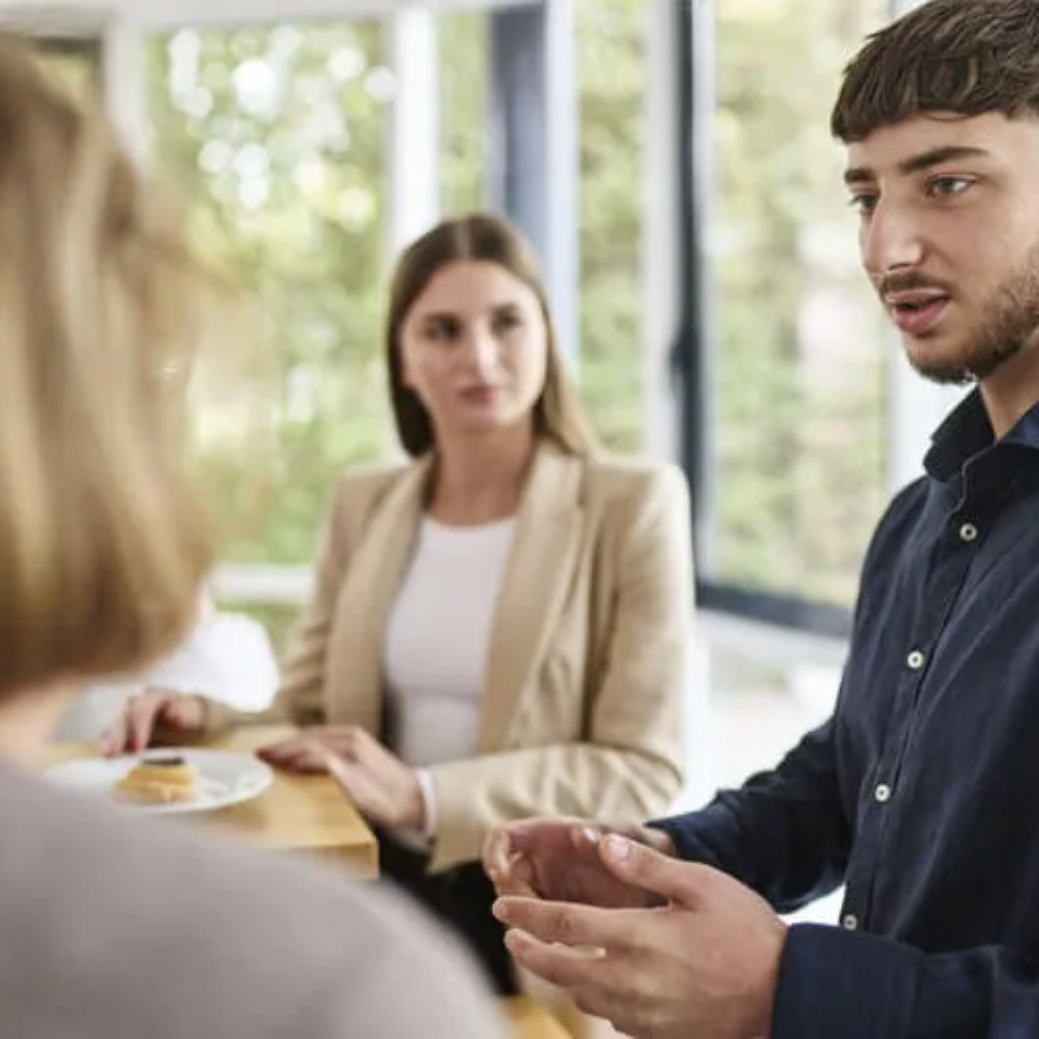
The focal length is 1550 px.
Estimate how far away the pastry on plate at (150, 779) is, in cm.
173.3
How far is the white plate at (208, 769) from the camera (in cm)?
185.2
